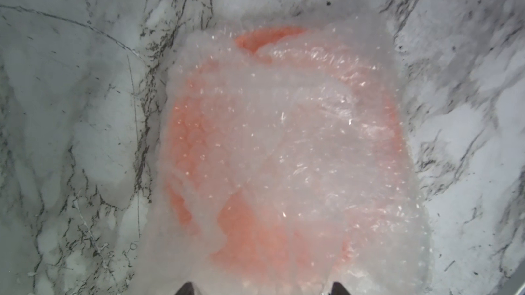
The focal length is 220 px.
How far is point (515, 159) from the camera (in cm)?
16.3
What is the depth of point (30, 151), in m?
0.15
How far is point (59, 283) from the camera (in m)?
0.17
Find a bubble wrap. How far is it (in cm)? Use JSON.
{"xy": [249, 95], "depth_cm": 13.8}
